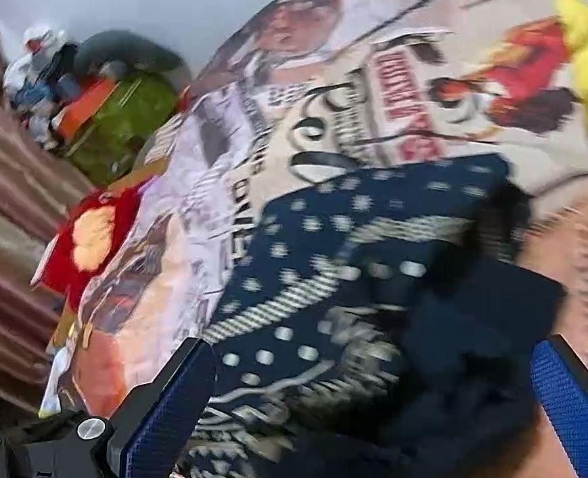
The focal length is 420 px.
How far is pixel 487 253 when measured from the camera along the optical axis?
0.244 meters

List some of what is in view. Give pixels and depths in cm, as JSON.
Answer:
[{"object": "printed plush blanket", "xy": [368, 82], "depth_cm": 45.4}]

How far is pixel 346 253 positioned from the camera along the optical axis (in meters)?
0.251

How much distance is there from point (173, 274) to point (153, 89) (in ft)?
4.826

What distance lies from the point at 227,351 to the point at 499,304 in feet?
0.564

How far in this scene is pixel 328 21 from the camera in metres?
0.678

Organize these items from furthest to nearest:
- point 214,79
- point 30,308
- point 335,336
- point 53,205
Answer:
point 53,205
point 30,308
point 214,79
point 335,336

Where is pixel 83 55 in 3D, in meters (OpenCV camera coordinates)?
(-0.941, -0.756, 1.502)

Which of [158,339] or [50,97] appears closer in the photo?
[158,339]

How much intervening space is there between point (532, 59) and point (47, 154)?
2.049m

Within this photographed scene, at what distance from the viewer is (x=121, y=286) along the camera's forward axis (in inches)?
23.85

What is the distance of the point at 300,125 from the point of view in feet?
1.524

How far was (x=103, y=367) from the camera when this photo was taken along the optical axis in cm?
54.3

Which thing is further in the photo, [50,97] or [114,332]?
[50,97]

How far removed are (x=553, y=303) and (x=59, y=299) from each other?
1390 mm

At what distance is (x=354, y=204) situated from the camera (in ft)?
0.882

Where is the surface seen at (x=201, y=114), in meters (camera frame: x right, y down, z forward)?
(-0.187, -0.241, 0.782)

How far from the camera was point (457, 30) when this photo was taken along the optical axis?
0.444 meters
